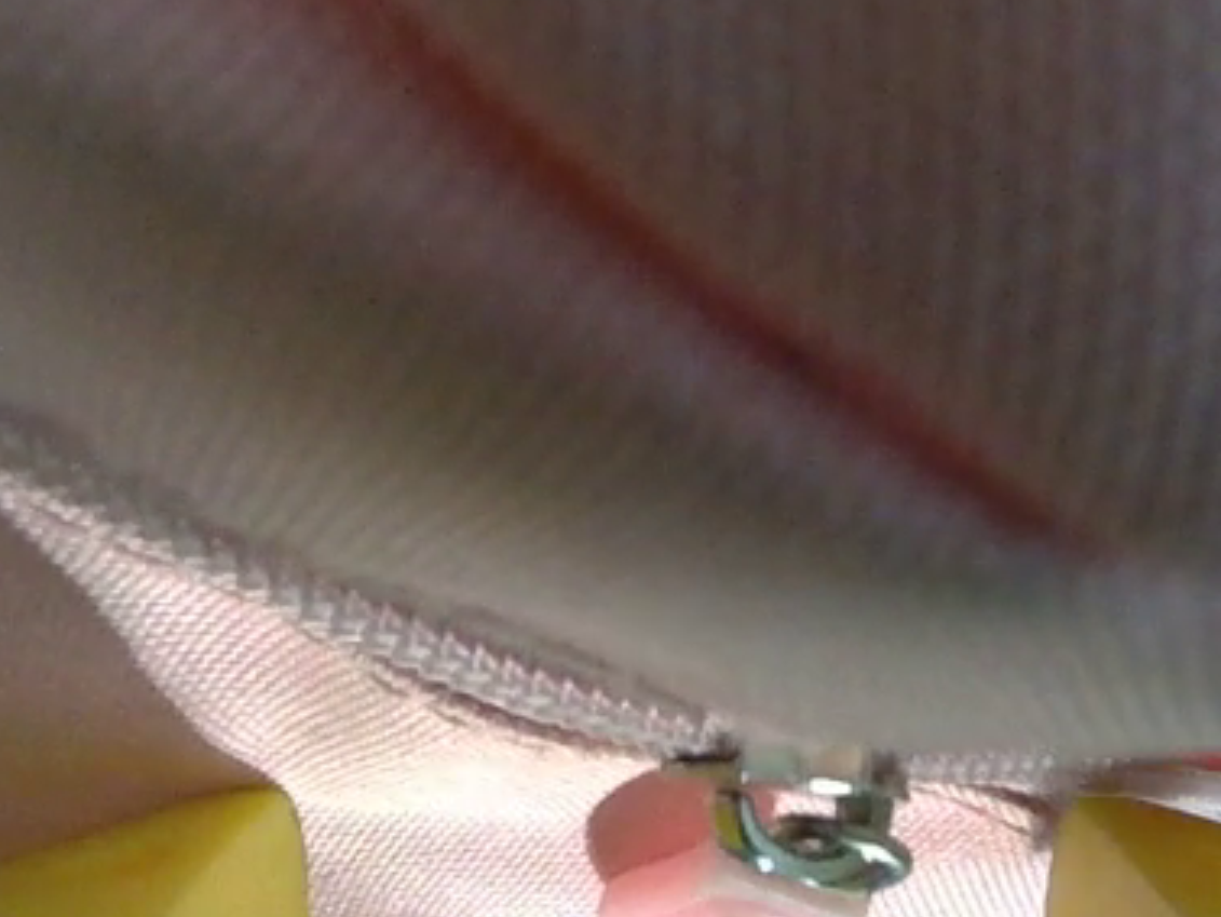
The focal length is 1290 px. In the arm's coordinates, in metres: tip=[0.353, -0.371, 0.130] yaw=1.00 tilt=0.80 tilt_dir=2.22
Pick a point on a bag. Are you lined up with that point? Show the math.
Bag: at (1086, 157)
Spot straight below the gripper: (677, 856)
Gap right in the image ≈ 0.001 m
Gap up in the image ≈ 0.033 m
Image right, in the arm's axes = (cos(yaw), sin(yaw)) = (cos(1.00), sin(1.00)) = (0.540, 0.841)
Image up, in the arm's axes = (-sin(yaw), cos(yaw)) = (-0.841, 0.540)
Move = gap right × image right + gap up × image up = 0.001 × (0.540, 0.841) + 0.033 × (-0.841, 0.540) = (-0.027, 0.019) m
Goal = tip + move = (0.353, -0.371) + (-0.027, 0.019) = (0.326, -0.352) m
Distance to move = √((-0.027)² + 0.019²) = 0.033 m
Lined up (within 0.02 m)? 0.033 ≥ 0.02, so no
